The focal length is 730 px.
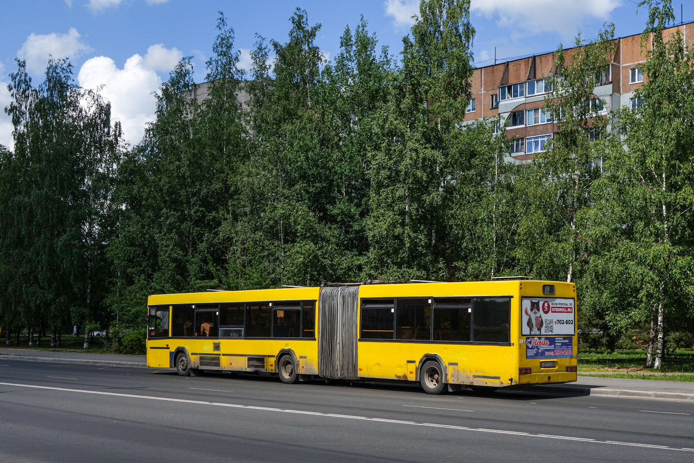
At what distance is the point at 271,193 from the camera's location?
41.4 metres

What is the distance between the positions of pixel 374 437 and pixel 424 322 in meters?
8.79

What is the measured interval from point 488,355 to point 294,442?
8.50 meters

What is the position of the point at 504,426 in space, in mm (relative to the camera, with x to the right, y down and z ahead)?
(2563, 3173, 11805)

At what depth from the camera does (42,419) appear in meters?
12.9

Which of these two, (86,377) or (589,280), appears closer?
(86,377)

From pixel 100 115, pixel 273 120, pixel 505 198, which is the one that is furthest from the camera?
pixel 100 115

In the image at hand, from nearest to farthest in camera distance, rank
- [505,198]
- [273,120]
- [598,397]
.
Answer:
[598,397] < [505,198] < [273,120]

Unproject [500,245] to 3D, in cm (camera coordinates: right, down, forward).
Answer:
(733, 67, 3456)

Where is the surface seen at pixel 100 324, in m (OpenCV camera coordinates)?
(-18.52, 6.97, 54.53)

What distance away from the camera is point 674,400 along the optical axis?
17016mm

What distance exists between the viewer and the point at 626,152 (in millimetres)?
29562

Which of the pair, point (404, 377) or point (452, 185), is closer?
point (404, 377)

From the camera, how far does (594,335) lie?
4234cm

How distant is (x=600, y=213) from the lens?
28.9 metres

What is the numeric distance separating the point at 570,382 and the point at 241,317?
1046 cm

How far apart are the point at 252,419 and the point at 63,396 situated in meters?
6.81

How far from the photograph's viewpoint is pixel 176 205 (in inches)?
1855

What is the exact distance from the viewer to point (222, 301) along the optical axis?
24578 millimetres

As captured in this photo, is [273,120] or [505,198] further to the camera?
[273,120]

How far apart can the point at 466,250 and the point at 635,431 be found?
24.1 meters

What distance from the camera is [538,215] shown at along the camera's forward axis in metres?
32.7

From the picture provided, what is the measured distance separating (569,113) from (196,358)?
22388 mm
